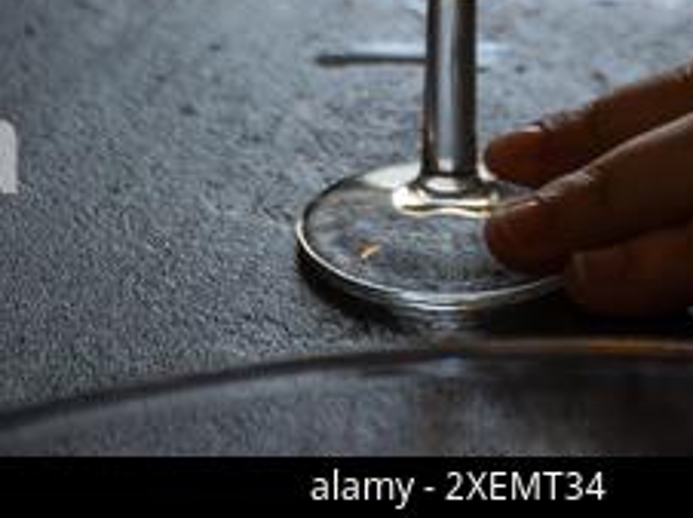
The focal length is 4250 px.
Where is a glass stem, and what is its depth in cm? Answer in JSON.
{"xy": [449, 96], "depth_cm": 83.7}
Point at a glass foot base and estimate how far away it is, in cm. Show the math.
Location: (412, 243)
Edges: (302, 219), (556, 280)
Size in the image = √((556 - 302)² + (280 - 219)²) = 261 px
Physical size ≈ 5.1 cm
Distance = focal length · physical size / size in the image = 4250 · 5.1 / 261 = 83.0 cm
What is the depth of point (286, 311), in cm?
81.1
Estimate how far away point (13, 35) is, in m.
0.94
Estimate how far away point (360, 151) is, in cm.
87.9
